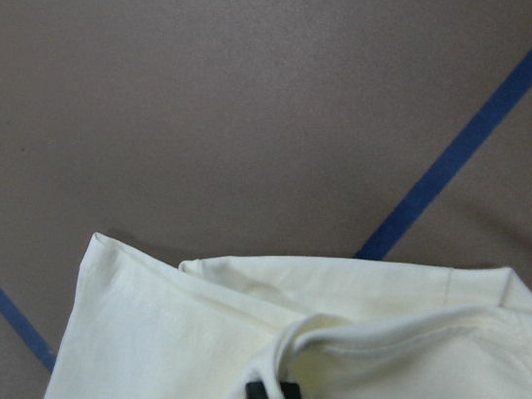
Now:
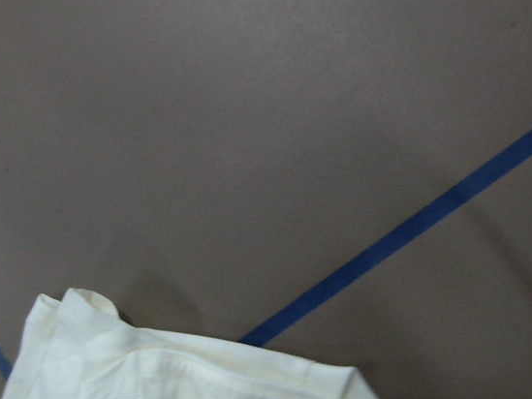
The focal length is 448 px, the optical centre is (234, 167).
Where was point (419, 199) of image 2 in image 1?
[526, 38]
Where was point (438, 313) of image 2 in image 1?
out of view
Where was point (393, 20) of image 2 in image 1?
out of view
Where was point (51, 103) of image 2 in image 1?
[61, 62]
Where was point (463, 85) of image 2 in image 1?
out of view
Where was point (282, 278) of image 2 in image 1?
[381, 176]
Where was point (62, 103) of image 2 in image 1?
[73, 58]
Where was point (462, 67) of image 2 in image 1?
out of view
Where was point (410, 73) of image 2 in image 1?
out of view
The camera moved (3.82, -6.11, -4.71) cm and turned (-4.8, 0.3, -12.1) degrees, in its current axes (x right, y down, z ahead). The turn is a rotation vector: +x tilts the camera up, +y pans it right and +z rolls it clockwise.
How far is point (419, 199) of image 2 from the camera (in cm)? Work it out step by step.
Same point in image 1: (526, 38)
Lens distortion: small
Corrected for the turn = (526, 38) rotated by (4.8, -0.3, 12.1) degrees = (554, 63)
Parallax in y = 63 - 199 = -136 px
Pixels from centre = 63 - 167 = -104 px
Depth = (focal length · move down - pixels from centre · move ahead) / parallax = (448 · (-6.11) - (-104) · (-4.71)) / (-136) = (-2737.28 - 489.84) / (-136) = -3227.12 / (-136) = 23.7 cm
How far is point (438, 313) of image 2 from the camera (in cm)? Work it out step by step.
Same point in image 1: out of view, so can't triangulate
Estimated depth ≈ 22.7 cm
